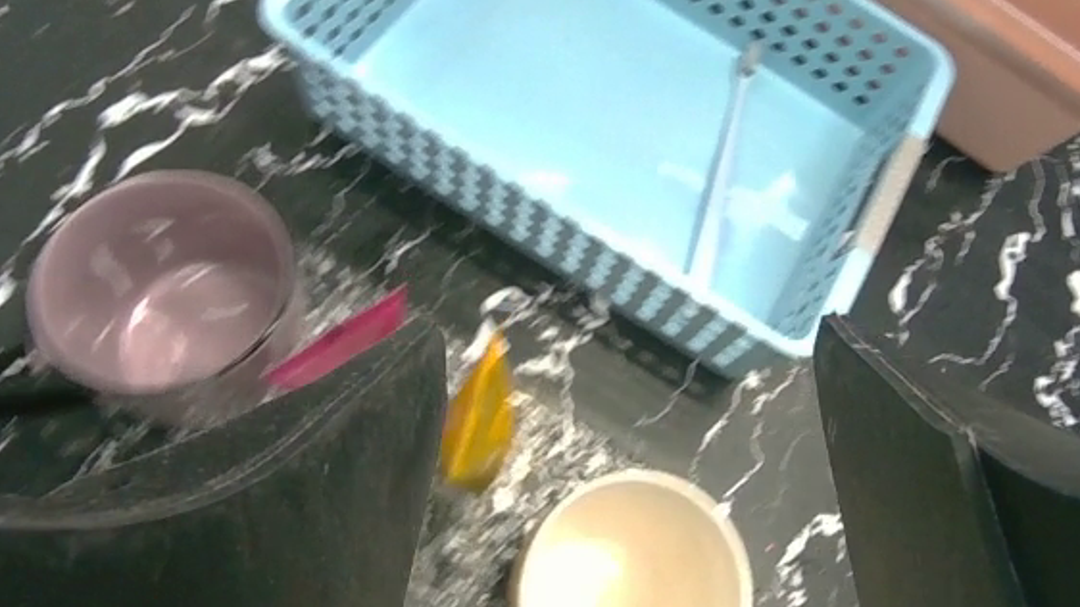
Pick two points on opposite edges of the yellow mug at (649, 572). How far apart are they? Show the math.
True size ≈ 8.3 cm
Edges: (512, 572), (750, 572)
Size in pixels = 750 − 512 = 238 px
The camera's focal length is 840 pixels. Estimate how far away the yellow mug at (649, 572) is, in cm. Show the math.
Distance = focal length × true size ÷ size in pixels = 840 × 8.3 ÷ 238 = 29.3 cm
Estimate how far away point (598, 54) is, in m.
0.498
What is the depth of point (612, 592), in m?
0.289
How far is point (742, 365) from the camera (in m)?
0.409
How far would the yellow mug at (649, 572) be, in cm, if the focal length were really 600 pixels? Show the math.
Distance = focal length × true size ÷ size in pixels = 600 × 8.3 ÷ 238 = 20.9 cm
